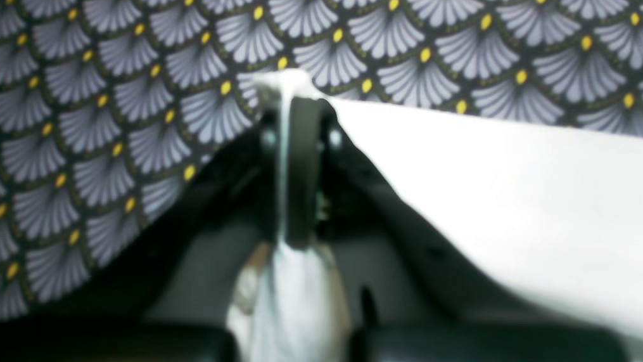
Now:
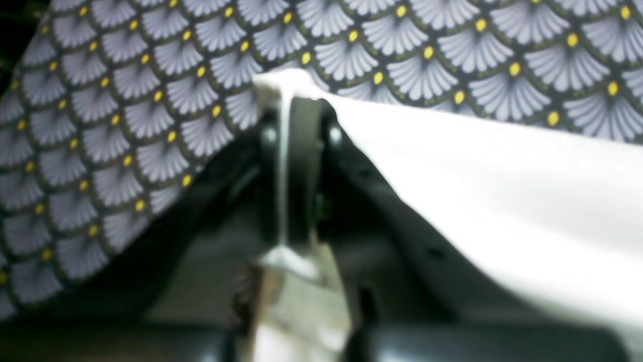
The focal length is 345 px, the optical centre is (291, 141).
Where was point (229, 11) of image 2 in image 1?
[59, 179]
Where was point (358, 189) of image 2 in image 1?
on the gripper
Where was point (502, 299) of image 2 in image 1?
on the gripper
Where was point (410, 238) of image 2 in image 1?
on the gripper
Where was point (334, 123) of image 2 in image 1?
on the gripper
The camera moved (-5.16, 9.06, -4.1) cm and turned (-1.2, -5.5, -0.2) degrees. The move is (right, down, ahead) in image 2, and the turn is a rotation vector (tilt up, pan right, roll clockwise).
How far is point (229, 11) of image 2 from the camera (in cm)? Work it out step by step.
In image 1: (59, 179)
Lens distortion: small
Corrected for the turn = (59, 179) rotated by (1.2, 5.5, 0.2) degrees = (105, 169)
Shift in y = 169 - 11 = 158 px
Pixels from centre = 169 - 141 = 28 px
Depth = (focal length · move down - pixels from centre · move ahead) / shift = (345 · 9.06 - 28 · (-4.1)) / 158 = (3125.7 - (-114.8)) / 158 = 3240.5 / 158 = 20.5 cm
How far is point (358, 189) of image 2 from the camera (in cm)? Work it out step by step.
In image 1: it moves with the camera, so can't triangulate
Depth by eye ≈ 8.0 cm
